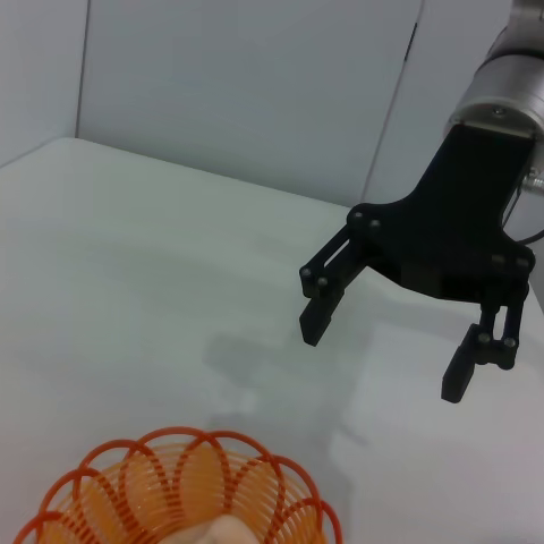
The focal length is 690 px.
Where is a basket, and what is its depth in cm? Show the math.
Location: (180, 493)
Opposite edges: (52, 485), (315, 485)
Size in pixels = 315 − 52 = 263 px
Actual size ≈ 13.0 cm
Distance from the camera = focal length × actual size ÷ size in pixels = 690 × 13.0 ÷ 263 = 34.1 cm
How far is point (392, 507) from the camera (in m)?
0.407
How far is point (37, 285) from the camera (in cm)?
54.8
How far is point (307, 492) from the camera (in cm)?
38.2
